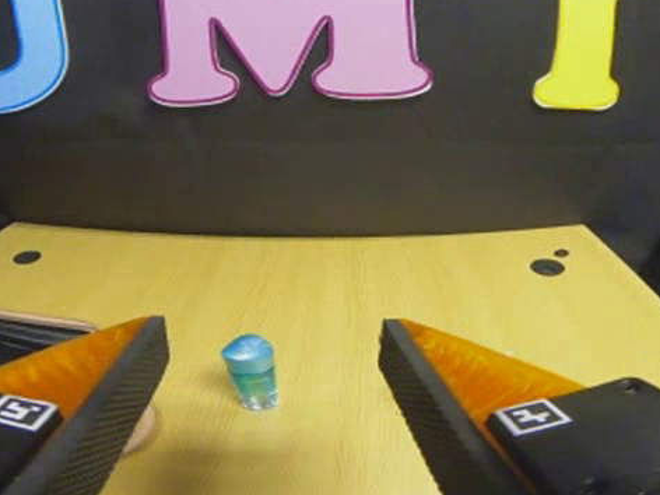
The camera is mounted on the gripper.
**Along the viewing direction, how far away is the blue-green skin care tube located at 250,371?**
35.0 centimetres

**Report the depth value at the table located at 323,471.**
34.9 centimetres

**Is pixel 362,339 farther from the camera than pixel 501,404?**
yes

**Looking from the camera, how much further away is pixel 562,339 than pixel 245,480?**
16.1 centimetres

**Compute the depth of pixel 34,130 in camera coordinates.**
52.6 centimetres

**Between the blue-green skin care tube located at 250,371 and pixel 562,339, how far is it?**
41.5 centimetres

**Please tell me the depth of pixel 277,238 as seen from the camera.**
72.2 centimetres

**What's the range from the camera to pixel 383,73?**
51.2 centimetres

